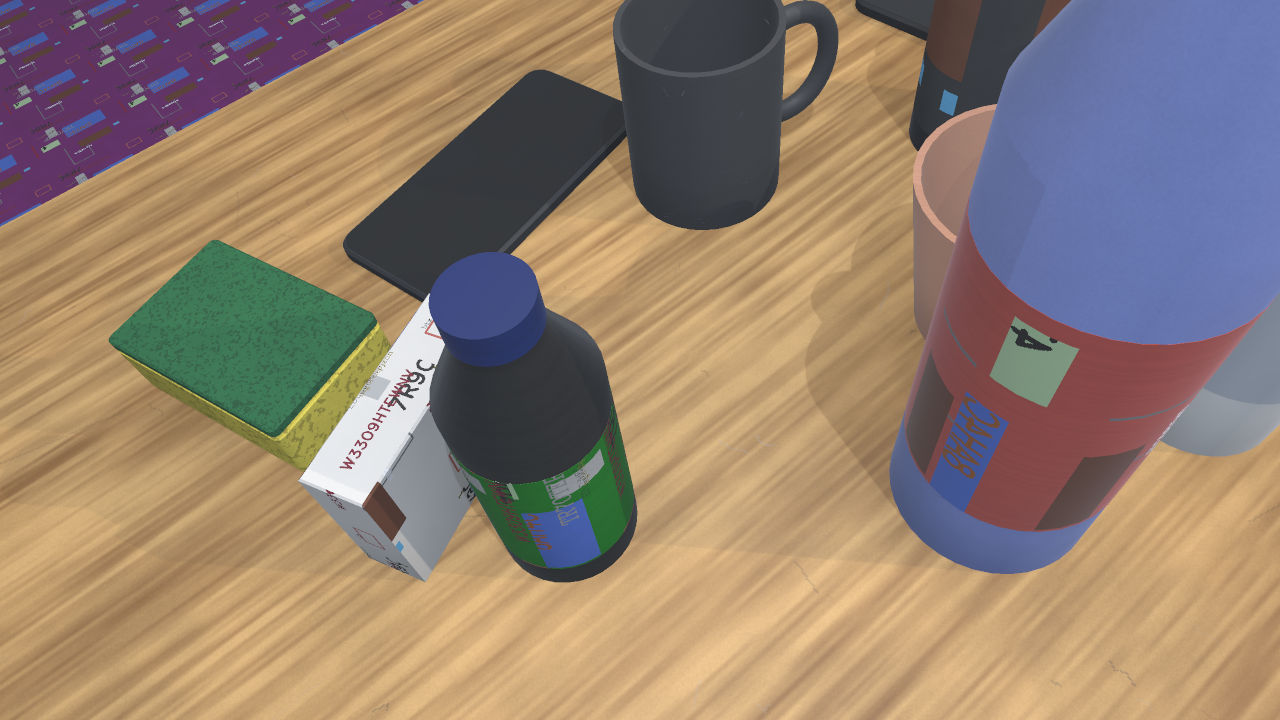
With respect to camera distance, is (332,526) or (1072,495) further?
(332,526)

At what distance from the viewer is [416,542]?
0.333 meters

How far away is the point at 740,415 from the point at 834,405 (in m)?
0.040

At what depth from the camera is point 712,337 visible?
40.3 centimetres

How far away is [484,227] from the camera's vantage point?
444mm

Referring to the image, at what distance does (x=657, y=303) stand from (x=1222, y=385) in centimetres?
22.6

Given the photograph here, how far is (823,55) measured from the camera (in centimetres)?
43.0

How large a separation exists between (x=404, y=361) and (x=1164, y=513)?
0.292m

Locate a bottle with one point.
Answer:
[530,420]

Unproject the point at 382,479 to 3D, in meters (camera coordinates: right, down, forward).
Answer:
(-0.086, 0.040, 0.298)

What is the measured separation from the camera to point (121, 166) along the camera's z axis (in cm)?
50.8

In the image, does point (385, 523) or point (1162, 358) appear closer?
point (1162, 358)

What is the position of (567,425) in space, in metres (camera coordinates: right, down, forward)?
(-0.021, 0.019, 0.261)

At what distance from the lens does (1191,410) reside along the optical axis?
1.093 ft

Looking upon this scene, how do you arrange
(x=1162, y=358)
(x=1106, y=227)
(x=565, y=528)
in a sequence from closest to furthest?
(x=1106, y=227), (x=1162, y=358), (x=565, y=528)

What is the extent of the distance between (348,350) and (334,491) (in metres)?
0.094

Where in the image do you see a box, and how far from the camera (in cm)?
[394,461], 30.1 cm

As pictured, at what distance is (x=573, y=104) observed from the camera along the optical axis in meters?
0.489

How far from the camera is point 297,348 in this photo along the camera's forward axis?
1.229ft
